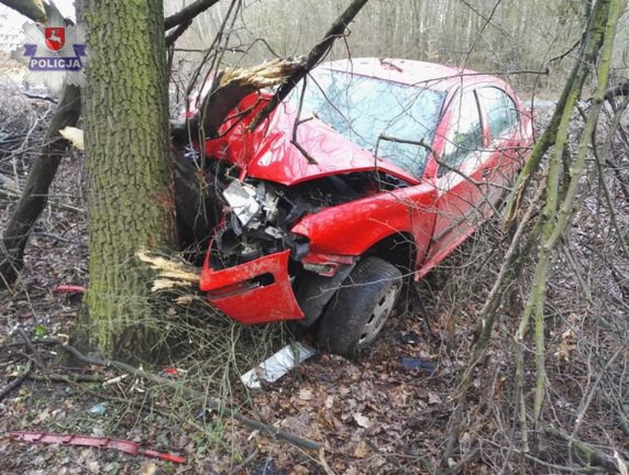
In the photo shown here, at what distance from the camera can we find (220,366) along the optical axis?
9.46 feet

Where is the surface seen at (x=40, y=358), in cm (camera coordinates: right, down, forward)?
(-165, 73, 295)

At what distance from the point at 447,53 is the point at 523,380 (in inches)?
190

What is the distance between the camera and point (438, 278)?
4.25 meters

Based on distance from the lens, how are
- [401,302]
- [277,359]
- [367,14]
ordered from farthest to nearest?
[367,14] > [401,302] > [277,359]

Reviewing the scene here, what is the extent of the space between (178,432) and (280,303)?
87 cm

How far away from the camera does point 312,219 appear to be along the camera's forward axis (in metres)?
2.82

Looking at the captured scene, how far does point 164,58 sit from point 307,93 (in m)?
1.60

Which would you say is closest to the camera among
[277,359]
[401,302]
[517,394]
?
[517,394]

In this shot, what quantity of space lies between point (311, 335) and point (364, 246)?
2.81ft

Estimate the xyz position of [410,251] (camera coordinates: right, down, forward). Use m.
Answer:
(0.70, 0.10, 3.58)

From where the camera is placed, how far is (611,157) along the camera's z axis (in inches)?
110

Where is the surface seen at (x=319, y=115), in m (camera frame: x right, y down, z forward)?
(0.04, -0.96, 3.85)

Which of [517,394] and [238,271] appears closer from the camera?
[517,394]

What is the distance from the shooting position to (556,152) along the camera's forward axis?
174cm

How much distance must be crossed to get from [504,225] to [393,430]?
140cm

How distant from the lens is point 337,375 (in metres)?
3.27

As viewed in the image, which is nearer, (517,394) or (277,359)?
(517,394)

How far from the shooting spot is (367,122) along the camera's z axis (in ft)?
12.2

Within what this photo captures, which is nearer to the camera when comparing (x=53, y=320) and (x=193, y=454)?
(x=193, y=454)

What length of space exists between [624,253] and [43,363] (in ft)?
10.7

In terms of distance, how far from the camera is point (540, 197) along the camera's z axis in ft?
7.48

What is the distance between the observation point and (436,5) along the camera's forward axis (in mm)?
10461
